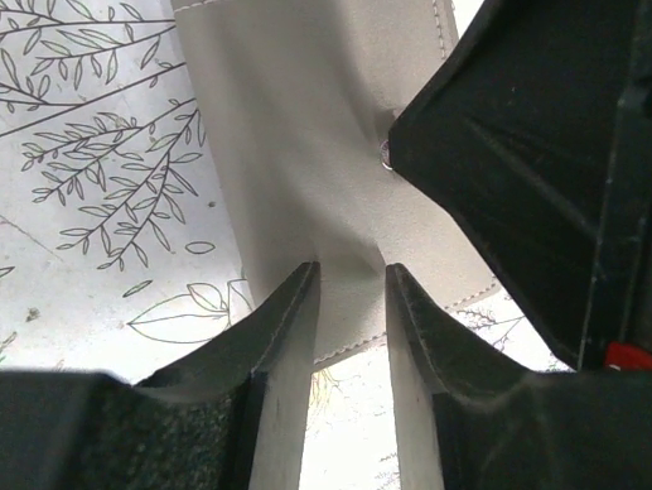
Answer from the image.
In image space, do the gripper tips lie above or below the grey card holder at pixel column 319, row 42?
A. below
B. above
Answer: A. below
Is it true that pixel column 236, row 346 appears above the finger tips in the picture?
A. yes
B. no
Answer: B. no
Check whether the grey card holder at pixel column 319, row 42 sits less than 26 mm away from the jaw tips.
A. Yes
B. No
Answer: B. No
